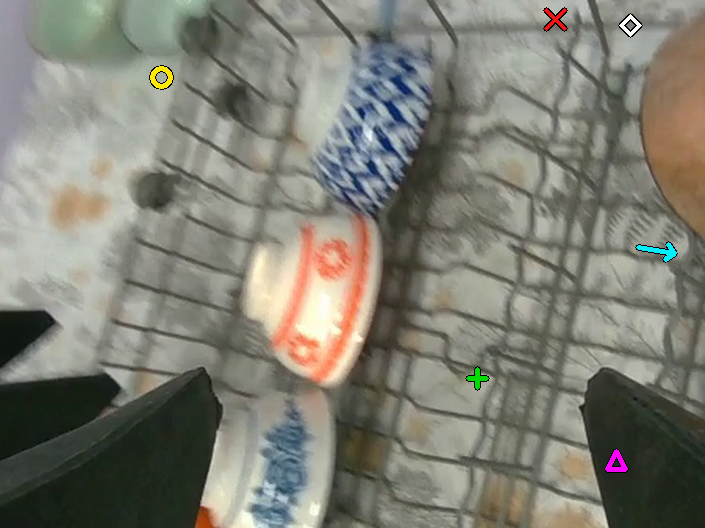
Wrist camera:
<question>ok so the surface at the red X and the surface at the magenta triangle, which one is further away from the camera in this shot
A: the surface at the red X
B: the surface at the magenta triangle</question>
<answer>A</answer>
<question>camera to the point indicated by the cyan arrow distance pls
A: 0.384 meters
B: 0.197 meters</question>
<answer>A</answer>
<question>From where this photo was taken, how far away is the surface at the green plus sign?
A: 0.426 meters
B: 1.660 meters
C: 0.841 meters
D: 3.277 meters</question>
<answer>A</answer>
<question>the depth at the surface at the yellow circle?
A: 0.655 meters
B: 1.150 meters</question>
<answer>A</answer>
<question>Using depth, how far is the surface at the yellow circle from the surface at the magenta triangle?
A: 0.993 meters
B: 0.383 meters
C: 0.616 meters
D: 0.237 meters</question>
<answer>C</answer>
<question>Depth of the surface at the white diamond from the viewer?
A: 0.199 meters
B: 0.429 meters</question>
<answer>B</answer>
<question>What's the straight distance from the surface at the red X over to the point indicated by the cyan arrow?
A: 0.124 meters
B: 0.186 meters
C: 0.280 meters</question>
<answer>B</answer>
